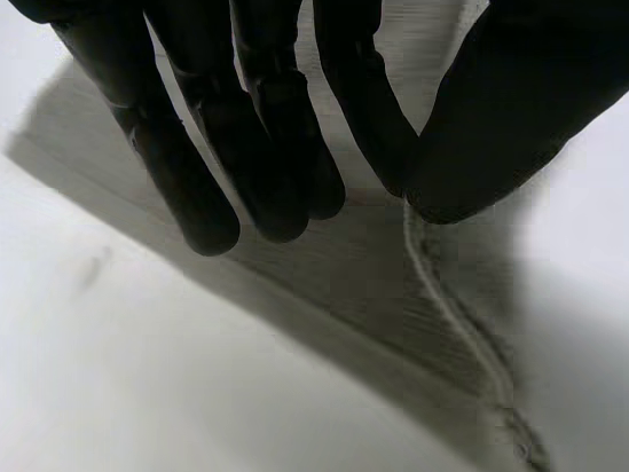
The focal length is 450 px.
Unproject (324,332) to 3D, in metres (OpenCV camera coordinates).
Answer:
(0.005, 0.043, 0.199)

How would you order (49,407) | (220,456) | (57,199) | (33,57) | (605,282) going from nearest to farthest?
1. (605,282)
2. (220,456)
3. (49,407)
4. (57,199)
5. (33,57)

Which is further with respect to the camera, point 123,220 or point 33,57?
point 33,57

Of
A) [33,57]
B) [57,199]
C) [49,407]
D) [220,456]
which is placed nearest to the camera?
[220,456]

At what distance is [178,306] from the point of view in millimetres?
235

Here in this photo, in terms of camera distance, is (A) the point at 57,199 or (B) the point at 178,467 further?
(A) the point at 57,199

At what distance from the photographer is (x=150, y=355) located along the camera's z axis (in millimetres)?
233

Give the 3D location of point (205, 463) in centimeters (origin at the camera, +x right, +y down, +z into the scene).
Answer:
(-4.9, 10.3, 20.2)

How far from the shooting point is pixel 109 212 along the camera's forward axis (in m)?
0.276

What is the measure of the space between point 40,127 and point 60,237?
9.7 cm

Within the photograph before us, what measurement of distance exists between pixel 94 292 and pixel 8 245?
91mm

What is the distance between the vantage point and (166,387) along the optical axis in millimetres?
225

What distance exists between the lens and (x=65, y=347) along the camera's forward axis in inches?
10.05

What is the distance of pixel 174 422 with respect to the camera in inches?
8.56

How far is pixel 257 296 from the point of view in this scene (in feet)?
0.716

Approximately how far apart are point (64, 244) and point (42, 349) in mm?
64

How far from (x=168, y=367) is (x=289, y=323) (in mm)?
70

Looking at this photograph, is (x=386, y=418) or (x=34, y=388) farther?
(x=34, y=388)

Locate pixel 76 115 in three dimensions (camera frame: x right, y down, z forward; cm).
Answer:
(-16.4, -8.3, 31.6)

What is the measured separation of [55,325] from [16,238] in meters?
0.079

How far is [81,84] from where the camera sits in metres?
0.324

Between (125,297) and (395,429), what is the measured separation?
0.161 m

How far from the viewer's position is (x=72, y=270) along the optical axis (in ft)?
0.891
